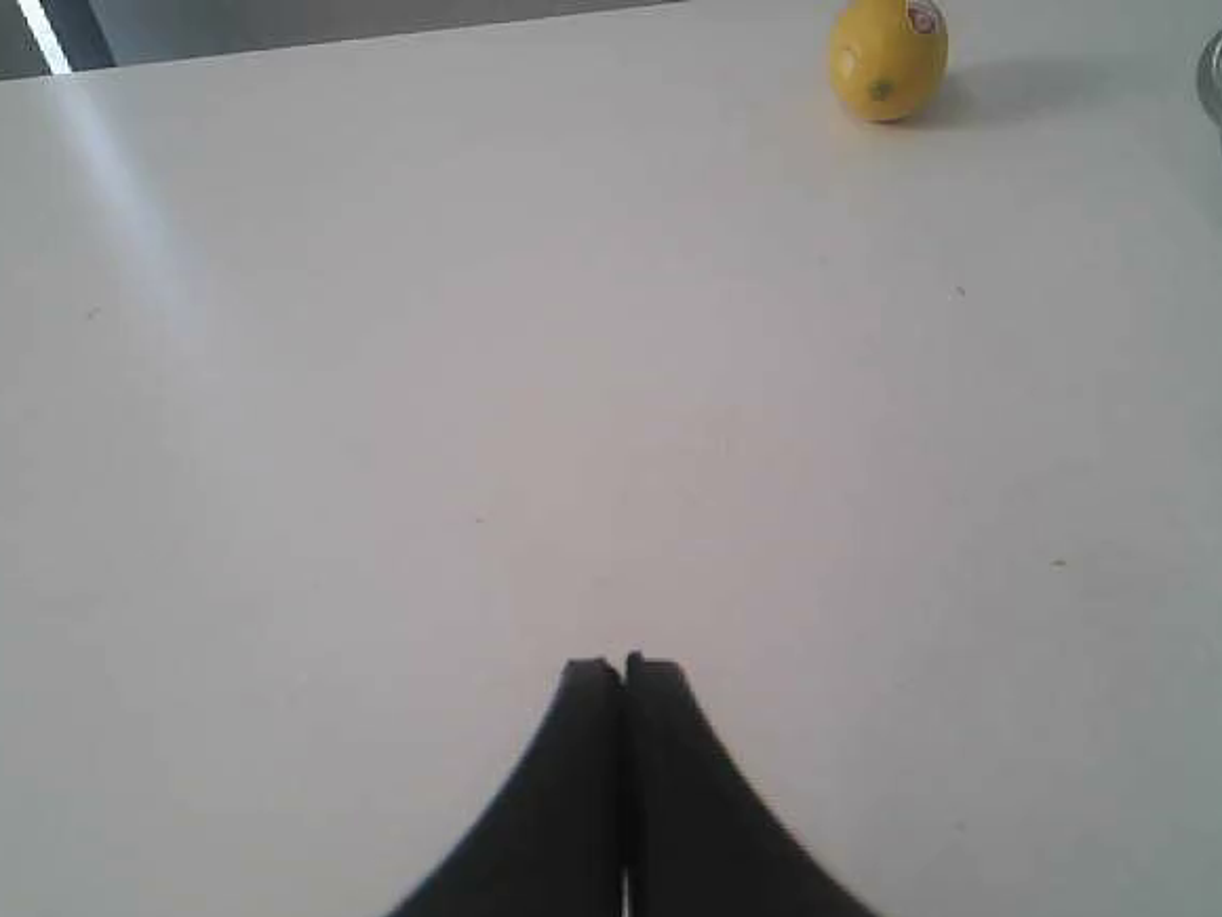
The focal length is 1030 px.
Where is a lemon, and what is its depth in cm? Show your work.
Pixel: (885, 57)
Edge pixels: (829, 62), (947, 62)
Size in pixels = 947 - 829 = 118 px
Real size ≈ 5.3 cm
Distance from the camera = focal length · real size / size in pixels = 1030 · 5.3 / 118 = 46.3 cm
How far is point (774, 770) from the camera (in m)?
0.25
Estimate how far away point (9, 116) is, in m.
0.67
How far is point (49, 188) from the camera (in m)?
0.57
